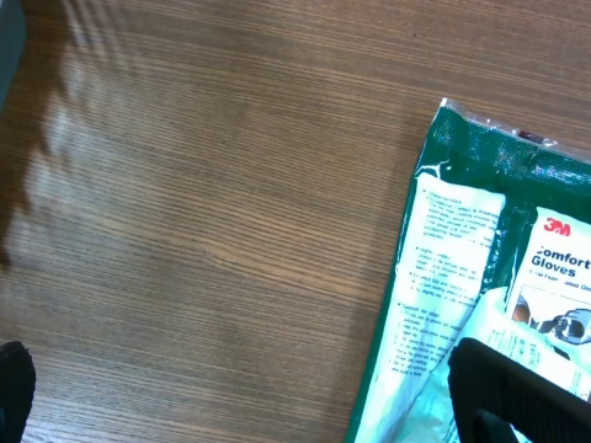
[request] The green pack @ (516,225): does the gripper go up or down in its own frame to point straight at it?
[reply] down
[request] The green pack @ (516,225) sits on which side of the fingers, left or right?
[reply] right
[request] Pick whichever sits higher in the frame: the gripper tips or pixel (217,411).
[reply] the gripper tips
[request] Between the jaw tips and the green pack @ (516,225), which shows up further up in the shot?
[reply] the green pack @ (516,225)
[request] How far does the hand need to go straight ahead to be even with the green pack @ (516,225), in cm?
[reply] 13.5 centimeters
